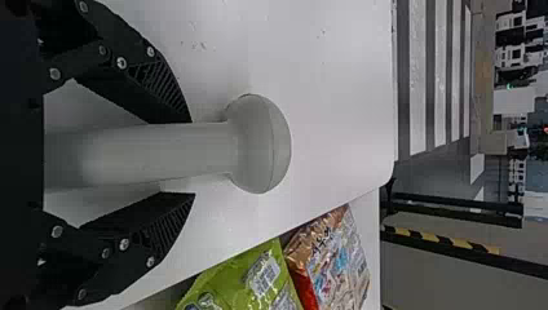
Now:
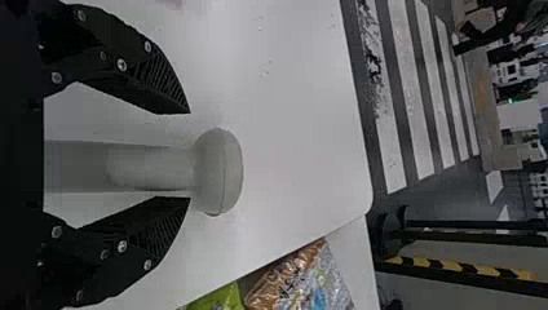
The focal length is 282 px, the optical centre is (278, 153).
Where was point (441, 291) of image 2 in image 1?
[416, 258]
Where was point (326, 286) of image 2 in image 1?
[348, 246]
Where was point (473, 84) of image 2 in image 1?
[476, 65]
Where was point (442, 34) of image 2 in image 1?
[457, 8]
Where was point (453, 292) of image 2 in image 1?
[426, 260]
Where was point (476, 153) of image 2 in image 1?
[466, 134]
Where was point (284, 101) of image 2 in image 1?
[335, 66]
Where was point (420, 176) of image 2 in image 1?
[412, 152]
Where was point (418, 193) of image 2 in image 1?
[407, 167]
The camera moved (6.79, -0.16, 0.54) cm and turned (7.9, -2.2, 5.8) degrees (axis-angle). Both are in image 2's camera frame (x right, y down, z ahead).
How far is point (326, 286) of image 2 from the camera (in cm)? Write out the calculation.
Match in image 1: (348, 246)
Lens distortion: small
Corrected for the turn = (348, 246) rotated by (-7.9, 2.2, -5.8) degrees = (376, 284)
Disparity in x = 376 - 326 = 50 px
Pixels from centre = 376 - 278 = 98 px
Depth = (focal length * move right - pixels from centre * move ahead) / disparity = (282 * 6.79 - 98 * 0.54) / 50 = (1914.78 - 52.92) / 50 = 1861.86 / 50 = 37.2 cm
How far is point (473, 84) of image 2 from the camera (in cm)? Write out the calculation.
Match in image 1: (476, 65)
Lens distortion: small
Corrected for the turn = (476, 65) rotated by (-7.9, 2.2, -5.8) degrees = (477, 85)
Disparity in x = 477 - 473 = 4 px, too small to triangulate
Depth by eye ≈ 547.3 cm
